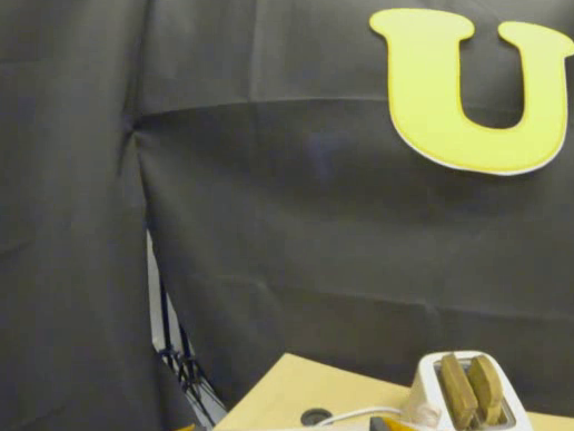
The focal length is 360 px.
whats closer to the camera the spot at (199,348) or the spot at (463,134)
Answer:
The spot at (463,134), it seems.
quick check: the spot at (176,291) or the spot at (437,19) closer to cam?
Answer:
Closer: the spot at (437,19)
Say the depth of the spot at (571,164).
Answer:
I'd estimate 470 millimeters.
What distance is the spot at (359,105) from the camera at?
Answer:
Approximately 605 millimeters.
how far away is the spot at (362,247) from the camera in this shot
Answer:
The spot at (362,247) sits about 652 millimeters away.
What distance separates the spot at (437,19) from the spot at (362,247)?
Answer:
About 517 millimeters apart.
